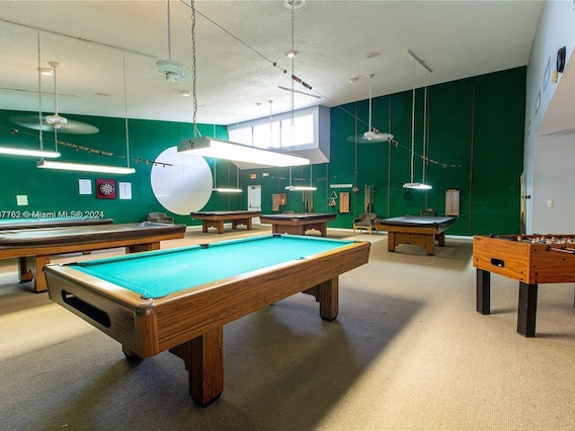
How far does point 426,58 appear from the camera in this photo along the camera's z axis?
592 cm

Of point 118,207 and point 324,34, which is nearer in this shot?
point 324,34

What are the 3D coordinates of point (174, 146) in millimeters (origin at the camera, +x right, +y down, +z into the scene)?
(-3929, -2426, 10209)

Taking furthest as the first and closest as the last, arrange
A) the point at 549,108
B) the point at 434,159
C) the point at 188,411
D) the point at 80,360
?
the point at 434,159
the point at 549,108
the point at 80,360
the point at 188,411

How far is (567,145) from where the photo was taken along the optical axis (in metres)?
4.34

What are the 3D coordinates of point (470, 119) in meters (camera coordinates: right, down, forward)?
(4.91, -2.56, 7.48)

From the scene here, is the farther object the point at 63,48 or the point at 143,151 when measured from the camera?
the point at 143,151

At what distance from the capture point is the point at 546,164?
459 cm

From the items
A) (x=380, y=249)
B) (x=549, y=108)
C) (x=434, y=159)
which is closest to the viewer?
(x=549, y=108)

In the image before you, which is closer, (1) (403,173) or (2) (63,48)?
(2) (63,48)

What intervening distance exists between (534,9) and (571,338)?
4814 millimetres

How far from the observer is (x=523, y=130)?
6758 millimetres

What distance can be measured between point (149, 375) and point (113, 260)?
955mm

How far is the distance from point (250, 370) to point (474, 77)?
8.83 meters

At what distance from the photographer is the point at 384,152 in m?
8.95

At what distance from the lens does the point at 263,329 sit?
2557 mm

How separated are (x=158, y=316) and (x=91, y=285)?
56 cm

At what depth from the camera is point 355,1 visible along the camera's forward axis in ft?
12.6

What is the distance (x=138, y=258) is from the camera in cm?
249

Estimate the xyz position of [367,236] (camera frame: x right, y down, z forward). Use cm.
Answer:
(245, 63, 858)

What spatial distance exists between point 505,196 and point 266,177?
26.3ft

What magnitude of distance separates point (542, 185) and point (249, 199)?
31.7 feet

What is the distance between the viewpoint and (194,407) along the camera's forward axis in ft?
5.27
